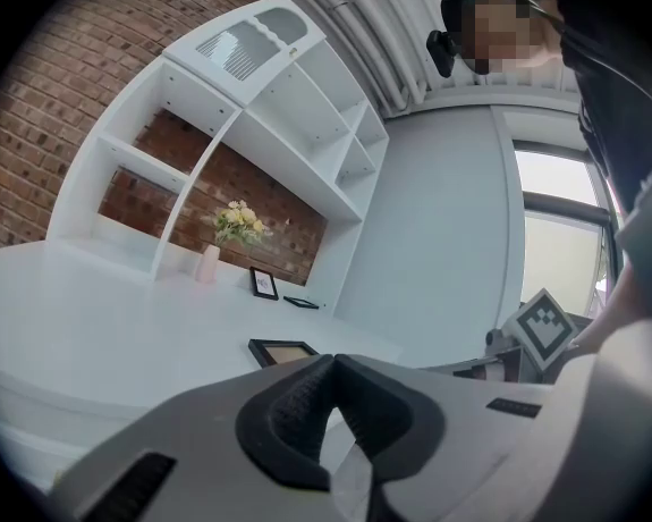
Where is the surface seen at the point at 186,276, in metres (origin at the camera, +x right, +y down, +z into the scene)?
(-0.443, 0.045, 0.460)

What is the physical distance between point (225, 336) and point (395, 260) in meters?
0.95

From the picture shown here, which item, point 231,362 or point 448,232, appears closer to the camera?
point 231,362

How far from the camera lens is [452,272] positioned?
75.8 centimetres

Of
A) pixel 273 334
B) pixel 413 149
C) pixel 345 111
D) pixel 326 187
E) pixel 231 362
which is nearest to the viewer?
pixel 231 362

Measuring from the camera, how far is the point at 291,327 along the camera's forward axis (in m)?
0.42

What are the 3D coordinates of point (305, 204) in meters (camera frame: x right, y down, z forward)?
(-0.117, -0.322, 0.954)

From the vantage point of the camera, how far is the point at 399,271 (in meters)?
0.94

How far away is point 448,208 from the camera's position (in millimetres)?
863

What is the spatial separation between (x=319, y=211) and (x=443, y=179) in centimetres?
84.4

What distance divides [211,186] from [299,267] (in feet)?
2.01

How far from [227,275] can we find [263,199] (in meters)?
0.39

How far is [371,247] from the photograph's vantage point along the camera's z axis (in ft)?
3.65

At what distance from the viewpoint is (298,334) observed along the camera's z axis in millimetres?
387

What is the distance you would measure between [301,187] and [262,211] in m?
0.22

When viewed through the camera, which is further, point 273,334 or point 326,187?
point 326,187

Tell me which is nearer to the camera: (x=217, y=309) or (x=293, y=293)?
(x=217, y=309)

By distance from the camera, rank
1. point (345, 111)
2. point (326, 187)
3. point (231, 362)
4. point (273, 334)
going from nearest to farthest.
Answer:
point (231, 362), point (273, 334), point (326, 187), point (345, 111)

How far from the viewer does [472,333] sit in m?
0.62

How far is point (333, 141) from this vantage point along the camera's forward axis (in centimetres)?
72.4

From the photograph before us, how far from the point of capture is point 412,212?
39.48 inches

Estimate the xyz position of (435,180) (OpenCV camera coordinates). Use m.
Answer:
(0.720, -0.537, 0.956)

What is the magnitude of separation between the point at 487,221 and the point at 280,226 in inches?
43.92
